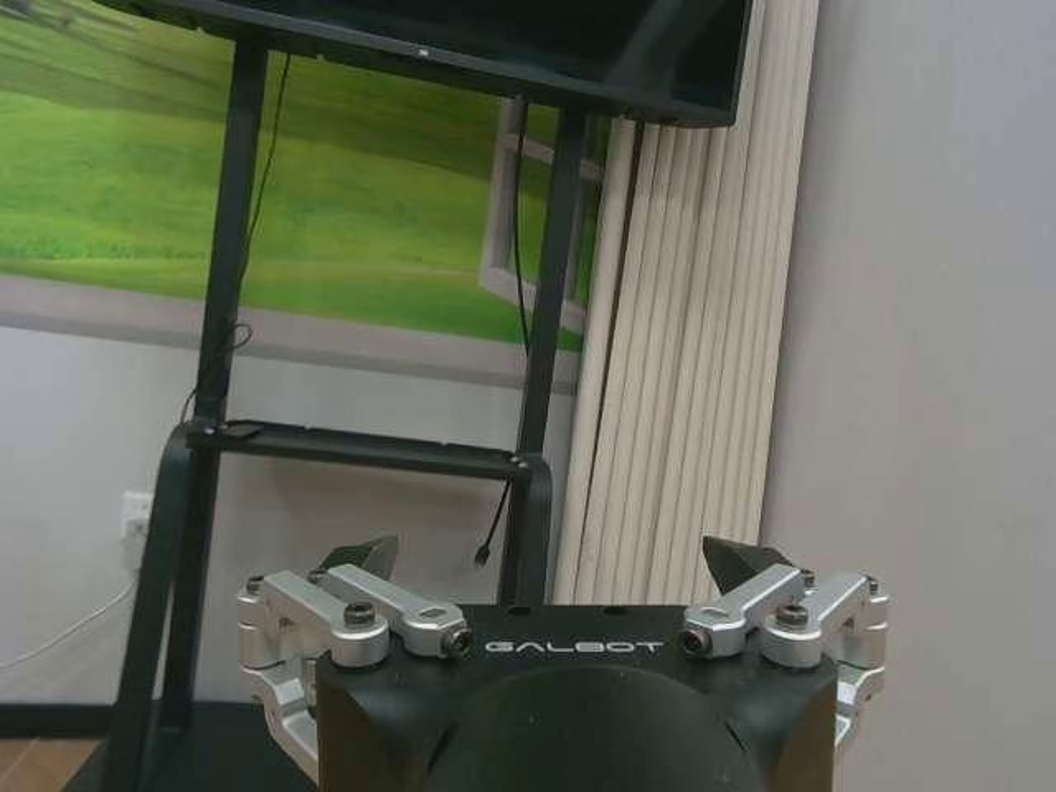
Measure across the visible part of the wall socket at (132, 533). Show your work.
Real span ≈ 12.7 cm
Endpoints: (128, 567), (138, 492)
Span in the image = sqrt((138 - 128)^2 + (567 - 492)^2) = 76 px
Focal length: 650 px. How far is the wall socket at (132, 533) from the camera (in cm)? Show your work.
Distance = focal length * real span / span in the image = 650 * 12.7 / 76 = 108.6 cm
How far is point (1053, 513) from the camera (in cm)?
72.4
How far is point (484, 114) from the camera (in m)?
1.184
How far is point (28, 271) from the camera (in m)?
1.045
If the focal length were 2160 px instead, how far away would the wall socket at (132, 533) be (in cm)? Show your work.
Distance = focal length * real span / span in the image = 2160 * 12.7 / 76 = 360.9 cm
